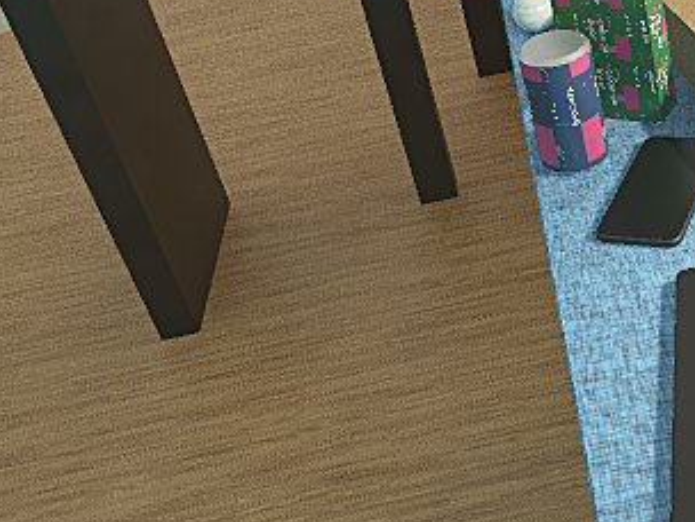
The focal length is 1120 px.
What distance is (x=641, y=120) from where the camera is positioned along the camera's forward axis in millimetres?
1065

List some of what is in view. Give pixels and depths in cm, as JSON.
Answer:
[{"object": "can", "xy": [563, 101], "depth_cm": 97.7}]

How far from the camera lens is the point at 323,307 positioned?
249.2 centimetres

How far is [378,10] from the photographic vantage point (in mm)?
2410

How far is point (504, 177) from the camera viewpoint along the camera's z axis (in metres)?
2.698

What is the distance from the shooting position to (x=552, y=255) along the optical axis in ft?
3.087

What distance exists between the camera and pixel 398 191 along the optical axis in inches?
109.44
